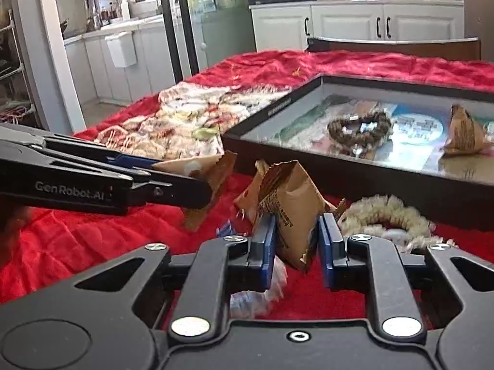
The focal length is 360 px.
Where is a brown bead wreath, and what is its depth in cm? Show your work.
Location: (368, 139)
Edges: (330, 137), (391, 126)
Size in the image = √((391 - 330)² + (137 - 126)²) = 62 px
Real size ≈ 6.7 cm
Distance = focal length × real size / size in the image = 360 × 6.7 / 62 = 38.9 cm
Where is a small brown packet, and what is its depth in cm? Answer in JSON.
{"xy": [467, 139], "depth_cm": 32.3}
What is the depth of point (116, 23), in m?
3.26
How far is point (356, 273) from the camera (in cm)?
9.2
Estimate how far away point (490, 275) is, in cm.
7.2
